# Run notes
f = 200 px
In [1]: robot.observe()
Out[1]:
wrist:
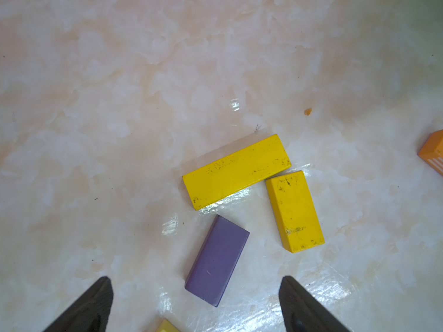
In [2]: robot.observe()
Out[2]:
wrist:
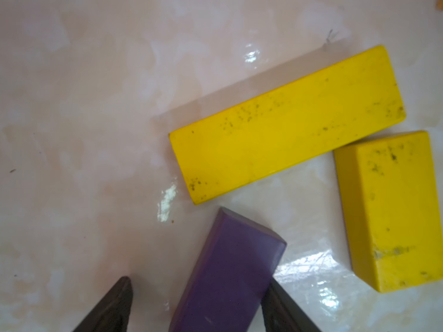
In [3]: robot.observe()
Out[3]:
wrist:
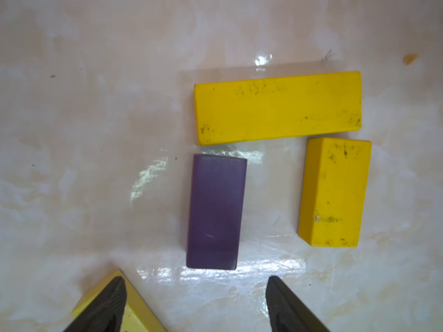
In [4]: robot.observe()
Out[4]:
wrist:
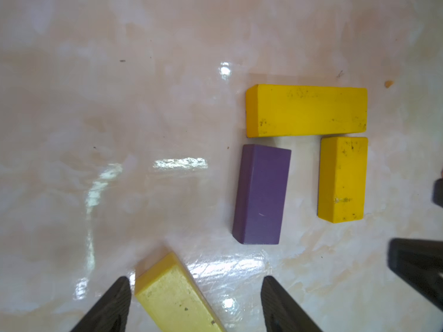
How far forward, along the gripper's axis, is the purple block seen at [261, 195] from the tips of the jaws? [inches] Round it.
2 inches.
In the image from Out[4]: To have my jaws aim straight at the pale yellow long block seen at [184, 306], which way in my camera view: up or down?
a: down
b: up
a
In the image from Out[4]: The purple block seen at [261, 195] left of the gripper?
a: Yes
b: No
b
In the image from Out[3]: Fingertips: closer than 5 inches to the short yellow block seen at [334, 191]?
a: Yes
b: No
a
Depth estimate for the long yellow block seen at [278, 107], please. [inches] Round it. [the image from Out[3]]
4 inches.
